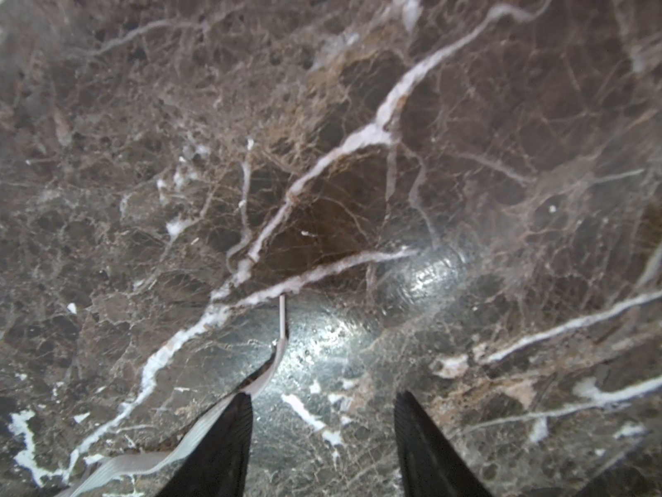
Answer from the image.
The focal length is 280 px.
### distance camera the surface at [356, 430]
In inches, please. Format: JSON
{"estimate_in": 5.5}

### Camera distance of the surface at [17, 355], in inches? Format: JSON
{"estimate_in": 5.3}

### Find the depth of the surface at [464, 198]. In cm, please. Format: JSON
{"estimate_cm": 11.2}

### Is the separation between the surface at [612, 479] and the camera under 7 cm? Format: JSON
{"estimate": false}

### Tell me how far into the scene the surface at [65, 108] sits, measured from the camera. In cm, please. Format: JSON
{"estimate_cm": 10.6}

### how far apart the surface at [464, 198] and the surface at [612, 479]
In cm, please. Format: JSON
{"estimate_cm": 16.1}

